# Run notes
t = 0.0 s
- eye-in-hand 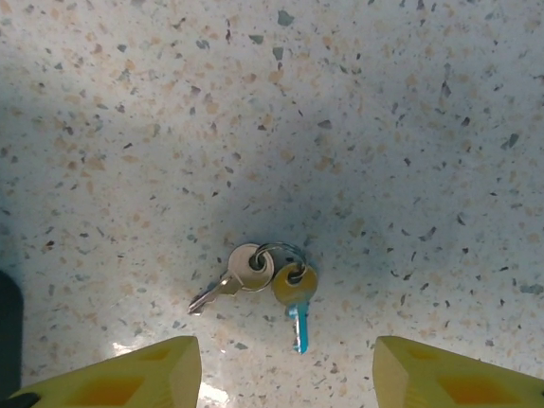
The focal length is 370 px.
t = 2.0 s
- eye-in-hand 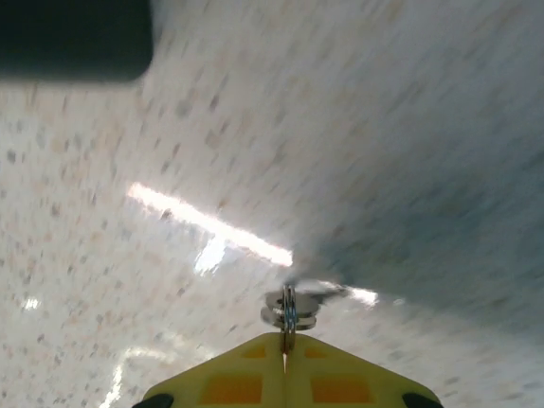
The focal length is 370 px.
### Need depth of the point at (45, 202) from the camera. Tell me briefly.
Maybe 13.4 centimeters.

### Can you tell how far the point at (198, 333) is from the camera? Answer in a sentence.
It's about 13.1 centimeters away.

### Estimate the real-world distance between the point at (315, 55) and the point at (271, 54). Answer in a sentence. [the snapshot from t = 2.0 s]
It comes to 1.2 centimeters.

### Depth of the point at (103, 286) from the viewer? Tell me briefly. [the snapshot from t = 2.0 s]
Estimated at 13.8 centimeters.

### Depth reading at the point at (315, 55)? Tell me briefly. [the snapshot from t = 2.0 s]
Roughly 9.5 centimeters.

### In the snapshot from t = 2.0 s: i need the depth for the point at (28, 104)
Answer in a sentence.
It's roughly 12.4 centimeters from the lens.

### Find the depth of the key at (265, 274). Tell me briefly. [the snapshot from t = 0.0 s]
About 10.9 centimeters.

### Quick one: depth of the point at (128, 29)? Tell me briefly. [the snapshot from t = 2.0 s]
About 10.6 centimeters.

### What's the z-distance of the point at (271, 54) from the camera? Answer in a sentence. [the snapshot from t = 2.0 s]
I'd estimate 9.8 centimeters.

